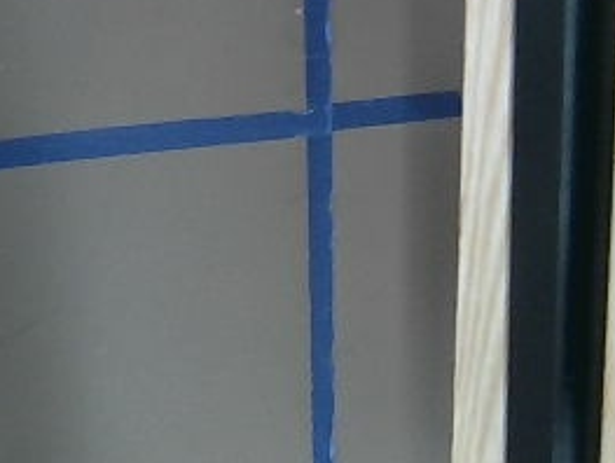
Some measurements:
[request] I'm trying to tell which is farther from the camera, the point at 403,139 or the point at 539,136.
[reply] The point at 403,139, by depth.
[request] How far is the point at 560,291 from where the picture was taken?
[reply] 131mm from the camera.
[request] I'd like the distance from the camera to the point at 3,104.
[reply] 348mm, roughly.
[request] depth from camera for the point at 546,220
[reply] Estimated at 132mm.
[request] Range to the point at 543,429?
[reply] The point at 543,429 sits about 136mm away.
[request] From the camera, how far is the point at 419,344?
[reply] Roughly 428mm.
